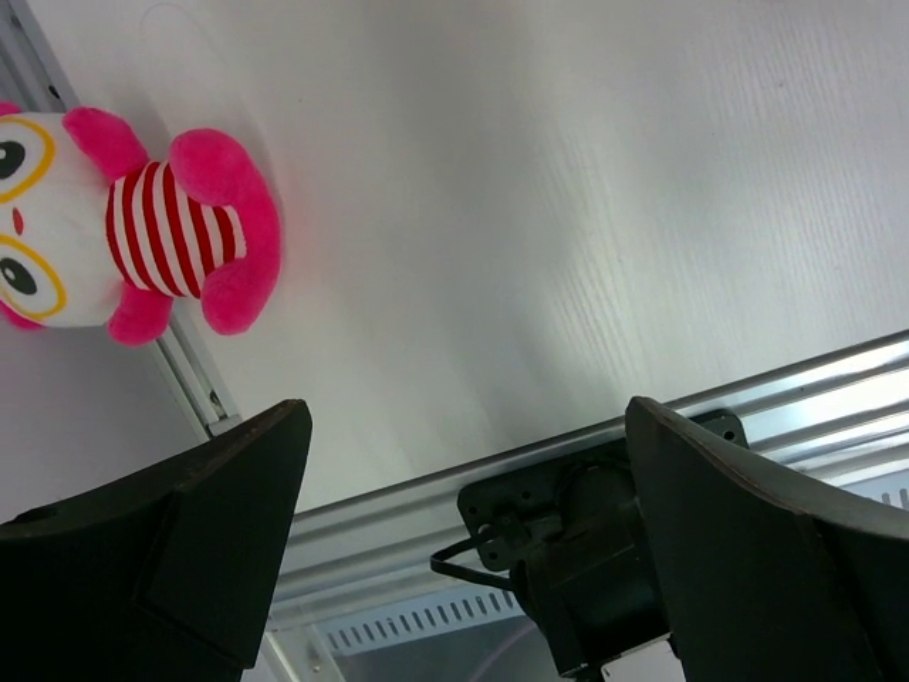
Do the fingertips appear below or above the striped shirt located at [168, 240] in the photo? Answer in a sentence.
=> In the photo, the fingertips are below the striped shirt located at [168, 240].
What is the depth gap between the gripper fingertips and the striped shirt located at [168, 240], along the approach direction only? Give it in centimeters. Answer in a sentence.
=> Moving straight along its axis, the tool tip reaches the level of the striped shirt located at [168, 240] after 15.8 cm.
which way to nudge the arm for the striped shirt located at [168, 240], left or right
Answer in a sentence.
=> Measured against the claw, the striped shirt located at [168, 240] lies left.
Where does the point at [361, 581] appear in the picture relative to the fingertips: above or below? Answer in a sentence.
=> In the picture, the point at [361, 581] is below the fingertips.
